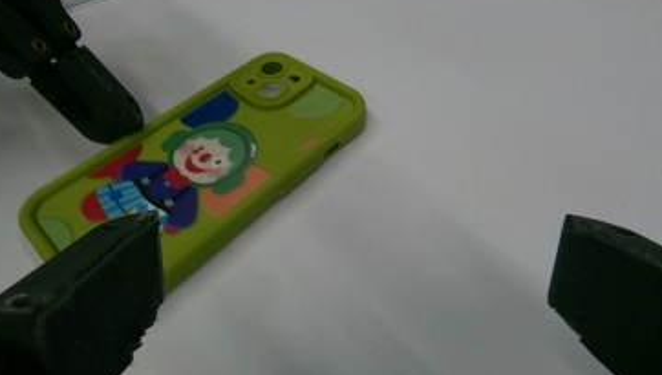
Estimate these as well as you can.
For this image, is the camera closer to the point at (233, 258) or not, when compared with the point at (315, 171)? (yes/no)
yes
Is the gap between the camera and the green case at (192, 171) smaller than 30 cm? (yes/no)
yes
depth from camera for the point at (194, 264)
From the look of it, the point at (194, 264) is 15.2 cm from the camera.
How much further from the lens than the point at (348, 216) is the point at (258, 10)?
Behind the point at (348, 216), at a greater camera distance, sits the point at (258, 10), by 11.2 cm.
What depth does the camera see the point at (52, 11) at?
The range from the camera to the point at (52, 11) is 15.5 cm.
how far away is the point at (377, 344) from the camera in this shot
The point at (377, 344) lies at roughly 13.6 cm from the camera.
